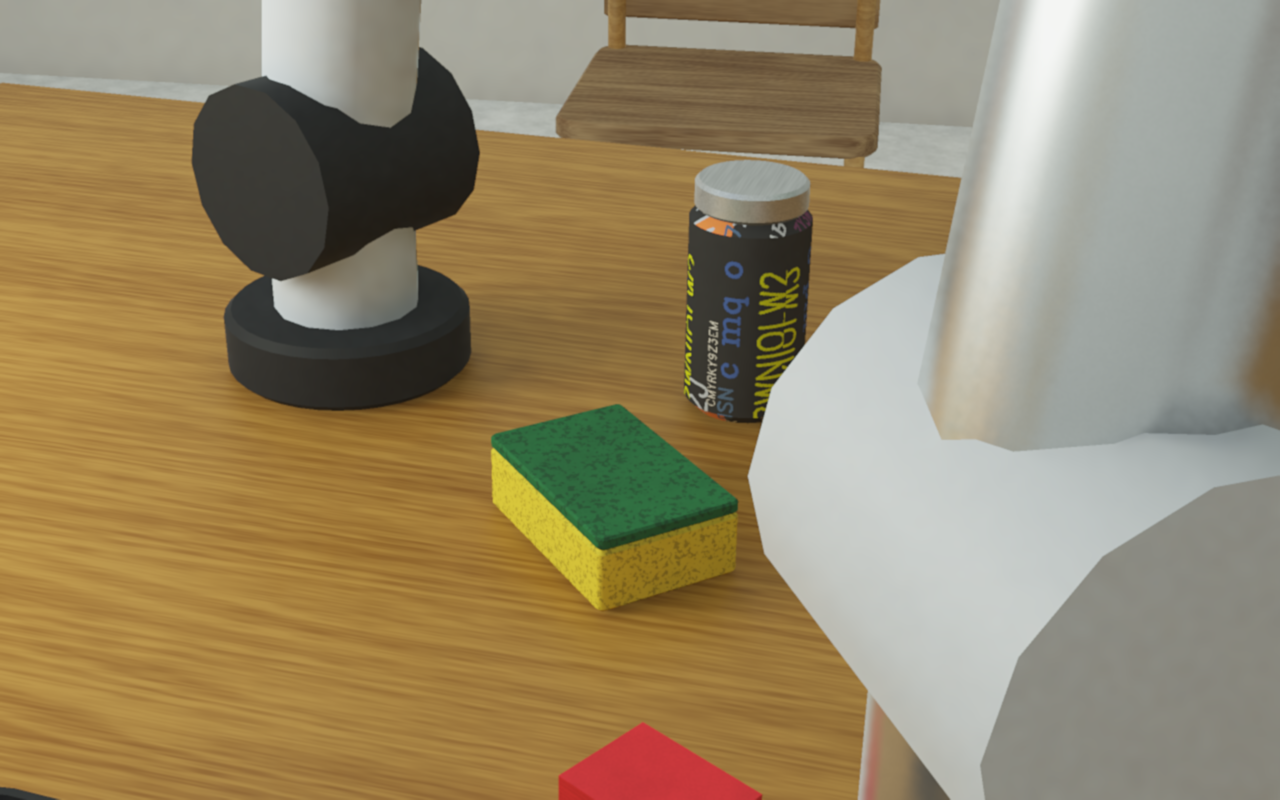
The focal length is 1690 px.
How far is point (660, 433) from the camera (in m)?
0.85
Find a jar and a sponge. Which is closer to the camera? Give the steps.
Jar: at (745, 285), depth ≈ 81.7 cm
Sponge: at (614, 505), depth ≈ 71.0 cm
Comparison: 71.0 < 81.7
Closer to the camera: sponge
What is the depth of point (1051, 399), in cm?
32.7
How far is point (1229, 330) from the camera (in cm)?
31.3
